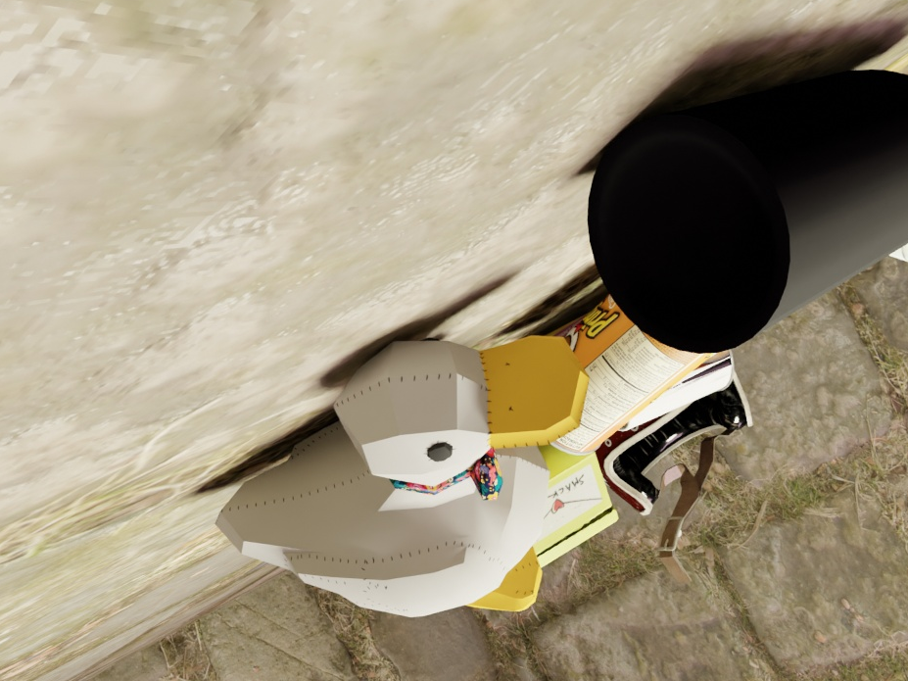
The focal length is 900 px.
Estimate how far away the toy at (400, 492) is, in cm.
53.7
